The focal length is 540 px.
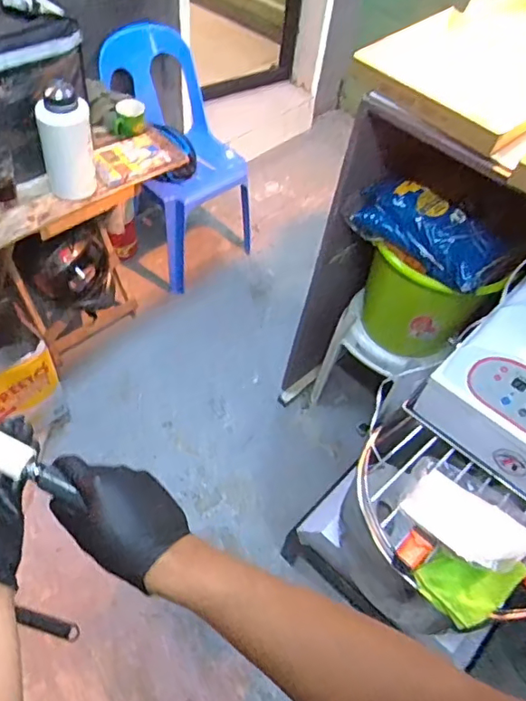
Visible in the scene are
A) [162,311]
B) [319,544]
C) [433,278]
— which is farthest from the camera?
[162,311]

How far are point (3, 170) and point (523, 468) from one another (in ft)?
4.29

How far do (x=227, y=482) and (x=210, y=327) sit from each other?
0.62 m

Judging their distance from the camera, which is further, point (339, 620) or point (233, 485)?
point (233, 485)

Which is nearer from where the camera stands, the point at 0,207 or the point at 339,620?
the point at 339,620

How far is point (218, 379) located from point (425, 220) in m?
0.97

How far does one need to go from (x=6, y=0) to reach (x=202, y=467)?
1.41 m

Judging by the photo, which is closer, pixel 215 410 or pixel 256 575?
pixel 256 575

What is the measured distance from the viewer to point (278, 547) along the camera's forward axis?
156.4cm

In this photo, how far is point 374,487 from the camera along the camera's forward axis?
1.16 meters

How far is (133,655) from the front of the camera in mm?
1435

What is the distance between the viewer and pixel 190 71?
1.96 meters

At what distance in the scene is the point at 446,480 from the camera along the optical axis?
1.00 m

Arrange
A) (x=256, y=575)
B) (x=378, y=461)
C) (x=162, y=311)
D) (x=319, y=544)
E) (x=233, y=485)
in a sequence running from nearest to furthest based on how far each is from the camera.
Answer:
(x=256, y=575) → (x=378, y=461) → (x=319, y=544) → (x=233, y=485) → (x=162, y=311)

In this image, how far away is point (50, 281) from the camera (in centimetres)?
170.0

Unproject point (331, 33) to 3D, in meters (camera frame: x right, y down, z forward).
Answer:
(0.310, -1.464, 2.527)

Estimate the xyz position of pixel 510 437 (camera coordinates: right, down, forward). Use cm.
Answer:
(41.4, 14.7, 95.4)

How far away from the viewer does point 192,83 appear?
1.99 meters

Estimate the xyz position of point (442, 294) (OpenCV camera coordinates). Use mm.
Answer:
(393, -124, 1238)

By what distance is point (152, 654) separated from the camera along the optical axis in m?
1.45

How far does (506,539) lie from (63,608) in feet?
3.70

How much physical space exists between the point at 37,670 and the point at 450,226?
1477 millimetres

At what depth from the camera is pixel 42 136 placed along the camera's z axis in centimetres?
126.9
